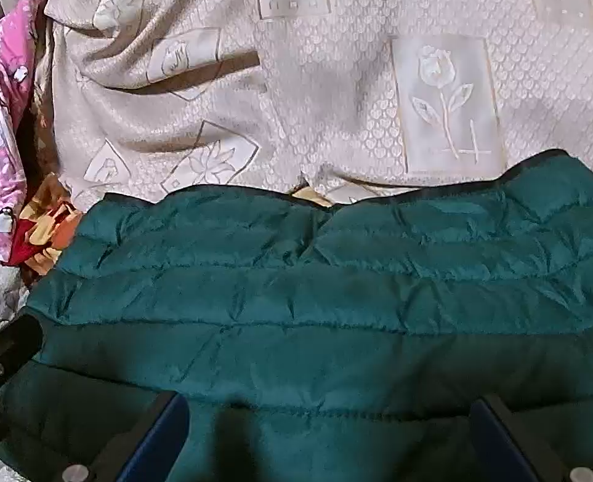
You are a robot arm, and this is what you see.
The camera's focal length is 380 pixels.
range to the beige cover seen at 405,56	38.4 cm
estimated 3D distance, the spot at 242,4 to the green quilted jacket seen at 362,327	45.9 cm
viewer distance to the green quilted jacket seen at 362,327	15.2 cm
